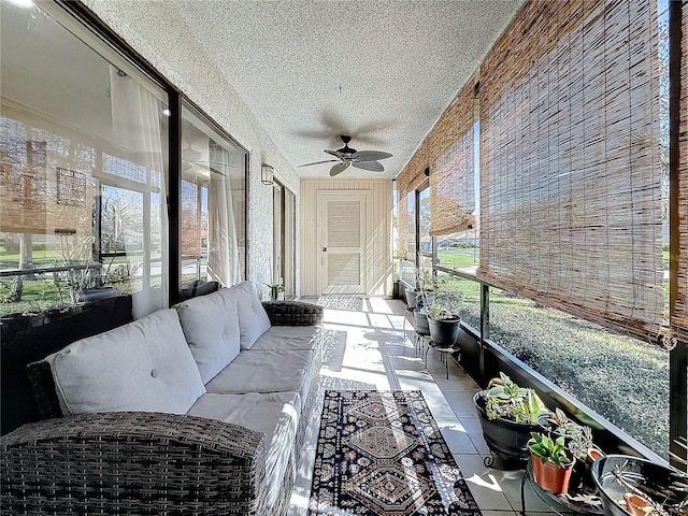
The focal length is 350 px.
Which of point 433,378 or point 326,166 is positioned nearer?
point 433,378

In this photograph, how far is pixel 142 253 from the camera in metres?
1.95

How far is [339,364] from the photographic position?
11.0 ft

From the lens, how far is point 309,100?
3324 millimetres

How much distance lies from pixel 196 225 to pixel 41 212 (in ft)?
3.82

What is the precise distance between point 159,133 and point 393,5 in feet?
5.08

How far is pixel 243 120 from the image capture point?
132 inches

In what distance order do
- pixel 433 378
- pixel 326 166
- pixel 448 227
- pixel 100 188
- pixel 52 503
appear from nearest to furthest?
pixel 52 503 → pixel 100 188 → pixel 433 378 → pixel 448 227 → pixel 326 166

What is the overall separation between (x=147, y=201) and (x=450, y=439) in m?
2.28

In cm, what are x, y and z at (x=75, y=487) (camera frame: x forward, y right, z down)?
(102, -79, 68)

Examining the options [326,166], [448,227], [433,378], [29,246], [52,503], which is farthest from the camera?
[326,166]

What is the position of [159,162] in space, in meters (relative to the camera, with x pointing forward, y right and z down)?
(2.07, -1.10, -0.57)

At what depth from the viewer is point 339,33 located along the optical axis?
2240mm

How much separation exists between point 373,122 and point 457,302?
2.19 meters

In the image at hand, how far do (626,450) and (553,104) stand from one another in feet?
5.12

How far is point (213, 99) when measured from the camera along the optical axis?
262cm

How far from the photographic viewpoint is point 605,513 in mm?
1064

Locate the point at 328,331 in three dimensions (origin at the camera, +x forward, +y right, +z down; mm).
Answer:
(4570, -206, 971)

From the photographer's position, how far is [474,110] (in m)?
2.86

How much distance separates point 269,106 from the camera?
349cm

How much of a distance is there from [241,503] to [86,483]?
46cm

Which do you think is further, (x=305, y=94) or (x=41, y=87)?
(x=305, y=94)
